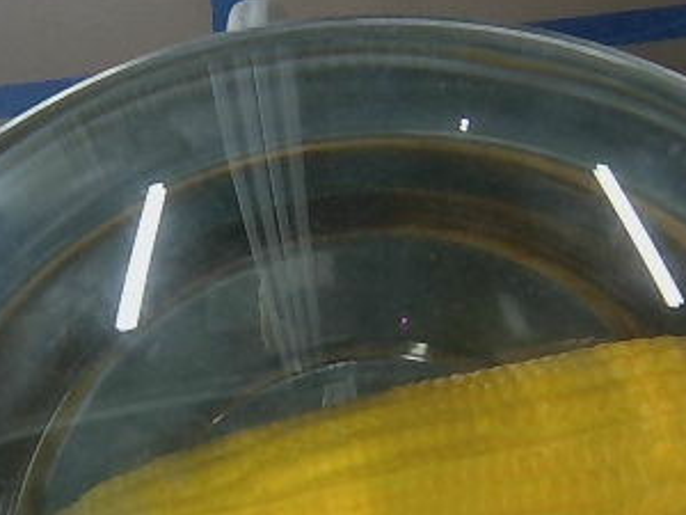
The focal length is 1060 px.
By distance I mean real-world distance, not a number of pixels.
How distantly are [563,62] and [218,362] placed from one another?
0.116 metres

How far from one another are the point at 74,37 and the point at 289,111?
0.144 m

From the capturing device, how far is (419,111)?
209mm

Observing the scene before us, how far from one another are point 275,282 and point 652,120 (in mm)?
97

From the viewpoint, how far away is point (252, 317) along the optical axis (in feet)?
0.852

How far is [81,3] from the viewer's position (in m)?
0.330

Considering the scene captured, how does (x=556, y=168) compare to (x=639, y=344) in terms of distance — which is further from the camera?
(x=639, y=344)

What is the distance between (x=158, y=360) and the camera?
0.834ft

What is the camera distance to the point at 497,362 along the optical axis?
266mm

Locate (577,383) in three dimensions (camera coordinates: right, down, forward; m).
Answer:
(0.051, 0.027, 0.227)

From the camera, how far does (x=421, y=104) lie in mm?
208

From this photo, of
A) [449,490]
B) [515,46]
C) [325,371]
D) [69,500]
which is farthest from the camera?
[325,371]

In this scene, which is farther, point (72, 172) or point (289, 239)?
point (289, 239)

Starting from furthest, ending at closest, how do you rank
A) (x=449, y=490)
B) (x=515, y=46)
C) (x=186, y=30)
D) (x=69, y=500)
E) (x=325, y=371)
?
(x=186, y=30) → (x=325, y=371) → (x=69, y=500) → (x=449, y=490) → (x=515, y=46)

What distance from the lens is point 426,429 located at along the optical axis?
0.738ft

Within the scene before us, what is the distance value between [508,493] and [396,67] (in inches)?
3.52

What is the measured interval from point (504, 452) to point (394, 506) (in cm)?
2.6

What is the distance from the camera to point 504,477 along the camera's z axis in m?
0.219

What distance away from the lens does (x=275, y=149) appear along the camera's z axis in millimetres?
218

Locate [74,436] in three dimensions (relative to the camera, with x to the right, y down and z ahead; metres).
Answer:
(-0.064, 0.042, 0.247)

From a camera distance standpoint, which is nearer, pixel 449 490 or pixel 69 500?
pixel 449 490

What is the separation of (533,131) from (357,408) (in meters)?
0.072

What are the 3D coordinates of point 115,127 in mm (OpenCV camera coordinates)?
(-44, -25, 205)
